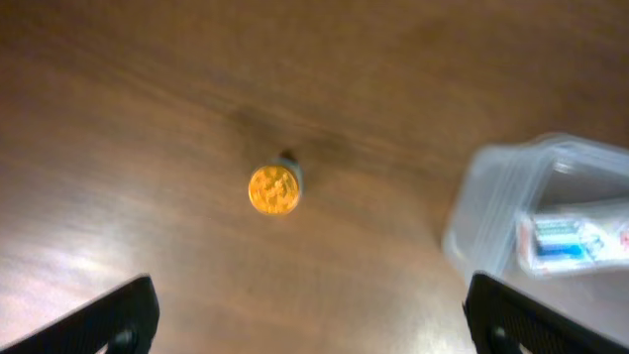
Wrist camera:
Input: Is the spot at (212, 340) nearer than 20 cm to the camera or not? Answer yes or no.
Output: no
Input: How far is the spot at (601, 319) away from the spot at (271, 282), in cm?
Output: 33 cm
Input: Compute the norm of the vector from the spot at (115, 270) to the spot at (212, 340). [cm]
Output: 12 cm
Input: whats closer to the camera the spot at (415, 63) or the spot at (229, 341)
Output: the spot at (415, 63)
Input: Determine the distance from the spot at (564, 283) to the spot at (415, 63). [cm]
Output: 25 cm
